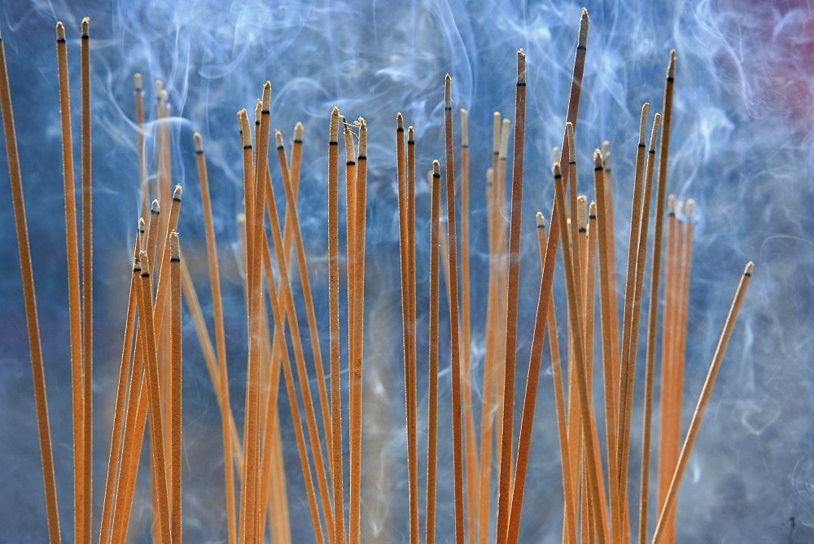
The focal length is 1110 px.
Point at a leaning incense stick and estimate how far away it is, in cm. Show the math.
Position in the image: (636, 309)
Endpoints: (623, 514), (658, 113)
Size in pixels = √((658 − 623)² + (514 − 113)²) = 403 px
Physical size ≈ 14.0 cm
Depth = focal length × physical size ÷ size in pixels = 1110 × 14.0 ÷ 403 = 38.6 cm
